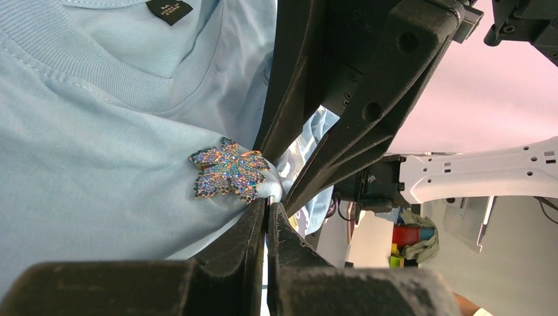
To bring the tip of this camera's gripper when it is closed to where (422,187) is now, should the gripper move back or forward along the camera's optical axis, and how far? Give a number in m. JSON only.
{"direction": "forward", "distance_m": 0.265}

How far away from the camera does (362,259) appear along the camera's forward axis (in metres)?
2.566

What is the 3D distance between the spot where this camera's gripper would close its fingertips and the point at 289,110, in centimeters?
5.4

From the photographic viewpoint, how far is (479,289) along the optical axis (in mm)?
2543

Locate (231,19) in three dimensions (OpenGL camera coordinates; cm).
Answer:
(-3.9, 10.6, -21.5)

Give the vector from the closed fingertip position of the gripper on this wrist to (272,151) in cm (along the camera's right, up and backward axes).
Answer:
(0.1, 2.9, -2.0)

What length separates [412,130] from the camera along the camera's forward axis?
74.5 centimetres

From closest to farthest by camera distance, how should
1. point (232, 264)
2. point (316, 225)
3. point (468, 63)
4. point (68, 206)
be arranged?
1. point (232, 264)
2. point (68, 206)
3. point (316, 225)
4. point (468, 63)

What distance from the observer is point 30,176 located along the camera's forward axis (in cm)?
10.7

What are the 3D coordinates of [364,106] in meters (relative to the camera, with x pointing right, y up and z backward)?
(0.037, 0.024, -0.129)

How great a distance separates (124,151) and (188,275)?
0.111m

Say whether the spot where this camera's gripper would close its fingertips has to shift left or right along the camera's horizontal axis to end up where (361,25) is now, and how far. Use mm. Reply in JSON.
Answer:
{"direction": "right", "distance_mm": 44}

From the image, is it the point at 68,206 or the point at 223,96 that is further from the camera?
the point at 223,96

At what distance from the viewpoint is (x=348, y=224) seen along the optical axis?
0.850 m

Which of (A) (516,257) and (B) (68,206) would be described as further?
(A) (516,257)

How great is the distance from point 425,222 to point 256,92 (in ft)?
9.652

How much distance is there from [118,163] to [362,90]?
0.375 ft

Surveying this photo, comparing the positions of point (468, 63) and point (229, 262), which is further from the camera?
point (468, 63)

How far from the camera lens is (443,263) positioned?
2.653m

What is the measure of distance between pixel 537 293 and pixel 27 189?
137.74 inches

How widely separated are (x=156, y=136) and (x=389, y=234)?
9.413ft

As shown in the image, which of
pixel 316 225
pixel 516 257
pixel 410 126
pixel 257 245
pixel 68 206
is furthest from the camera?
pixel 516 257

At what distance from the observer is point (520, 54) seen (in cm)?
52.6

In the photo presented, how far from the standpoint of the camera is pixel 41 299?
3.0 cm

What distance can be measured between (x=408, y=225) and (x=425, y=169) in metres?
2.633

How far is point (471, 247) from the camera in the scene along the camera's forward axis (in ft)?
2.381

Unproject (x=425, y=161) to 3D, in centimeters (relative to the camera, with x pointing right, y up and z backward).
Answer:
(21.3, -0.4, -42.1)
